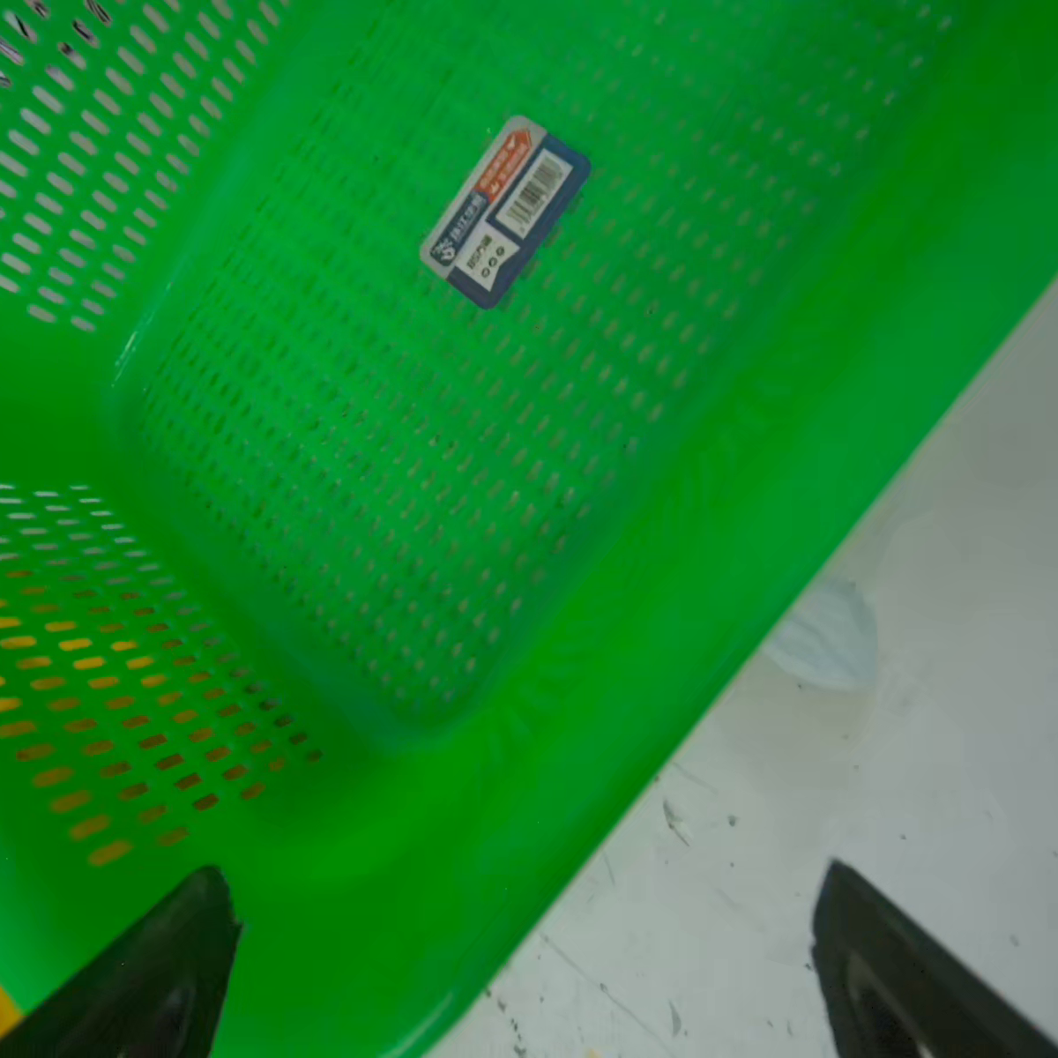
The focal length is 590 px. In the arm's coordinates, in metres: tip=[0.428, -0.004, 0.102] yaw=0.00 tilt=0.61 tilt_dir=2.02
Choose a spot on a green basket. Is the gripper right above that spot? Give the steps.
Green basket: pixel (282, 567)
Where the gripper would land: (515, 898)
Offset right in the image ≈ -0.113 m
Offset up in the image ≈ 0.057 m
Image right, in the arm's axes = (cos(yaw), sin(yaw)) = (cos(0.00), sin(0.00)) = (1.000, 0.000)
Image up, in the arm's axes = (-sin(yaw), cos(yaw)) = (0.000, 1.000)
Move = offset right × image right + offset up × image up = -0.113 × (1.000, 0.000) + 0.057 × (0.000, 1.000) = (-0.113, 0.057) m
Target = tip + move = (0.428, -0.004) + (-0.113, 0.057) = (0.315, 0.053) m
Distance to move = √((-0.113)² + 0.057²) = 0.127 m
Lined up (within 0.02 m)? 0.127 ≥ 0.02, so no
